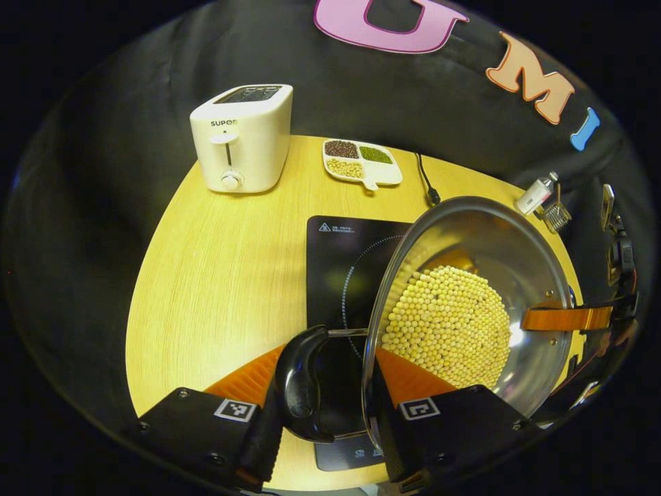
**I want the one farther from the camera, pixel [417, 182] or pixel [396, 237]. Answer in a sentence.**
Pixel [417, 182], it's more distant.

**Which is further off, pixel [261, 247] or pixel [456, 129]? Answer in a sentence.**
It's pixel [456, 129].

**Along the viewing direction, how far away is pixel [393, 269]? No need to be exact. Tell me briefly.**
Close to 12 cm.

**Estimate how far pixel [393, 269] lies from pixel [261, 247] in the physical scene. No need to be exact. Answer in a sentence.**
My estimate is 20 cm.

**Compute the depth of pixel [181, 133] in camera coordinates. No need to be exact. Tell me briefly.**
37 cm, roughly.

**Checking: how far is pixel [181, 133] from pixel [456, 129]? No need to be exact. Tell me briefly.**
Close to 67 cm.

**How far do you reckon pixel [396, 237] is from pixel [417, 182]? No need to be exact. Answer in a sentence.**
I'd say 24 cm.

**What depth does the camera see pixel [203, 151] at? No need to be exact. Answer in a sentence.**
The depth is 23 cm.

